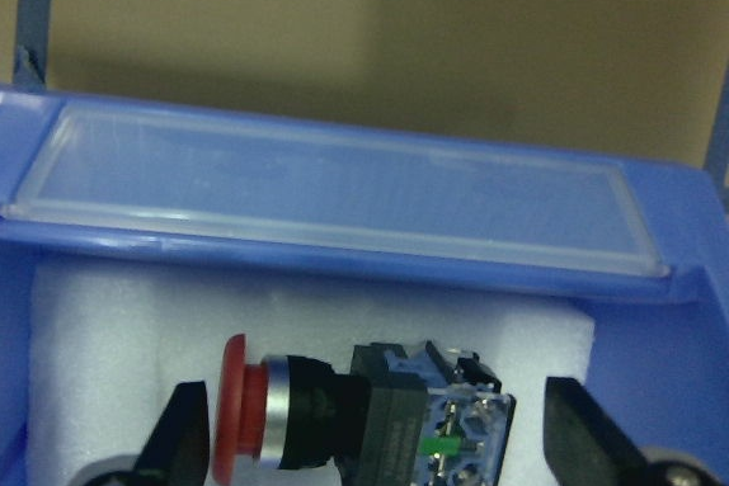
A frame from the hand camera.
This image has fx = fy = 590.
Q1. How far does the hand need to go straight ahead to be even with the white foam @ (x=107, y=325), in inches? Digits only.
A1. 0.6

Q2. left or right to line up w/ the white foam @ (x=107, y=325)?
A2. left

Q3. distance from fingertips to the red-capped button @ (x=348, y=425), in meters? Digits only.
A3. 0.010

